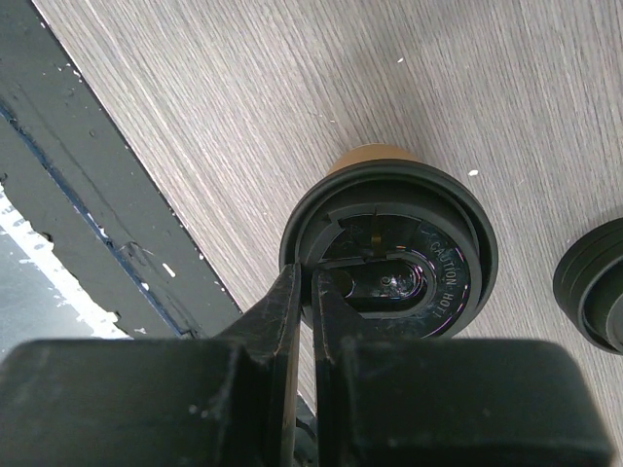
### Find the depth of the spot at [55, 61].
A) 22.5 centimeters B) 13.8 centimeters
A

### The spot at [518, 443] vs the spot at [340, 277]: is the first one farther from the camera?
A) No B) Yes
A

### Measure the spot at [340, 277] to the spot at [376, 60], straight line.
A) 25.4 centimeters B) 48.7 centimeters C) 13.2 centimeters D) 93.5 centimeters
C

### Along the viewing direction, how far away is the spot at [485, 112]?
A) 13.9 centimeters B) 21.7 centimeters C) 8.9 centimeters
B

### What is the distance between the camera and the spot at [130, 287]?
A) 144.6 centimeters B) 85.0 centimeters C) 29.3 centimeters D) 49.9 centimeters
C

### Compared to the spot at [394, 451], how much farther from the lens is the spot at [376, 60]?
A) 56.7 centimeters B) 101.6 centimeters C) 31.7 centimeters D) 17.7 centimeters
D

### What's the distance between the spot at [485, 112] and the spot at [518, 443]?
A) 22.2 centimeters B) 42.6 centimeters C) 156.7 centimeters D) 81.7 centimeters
A

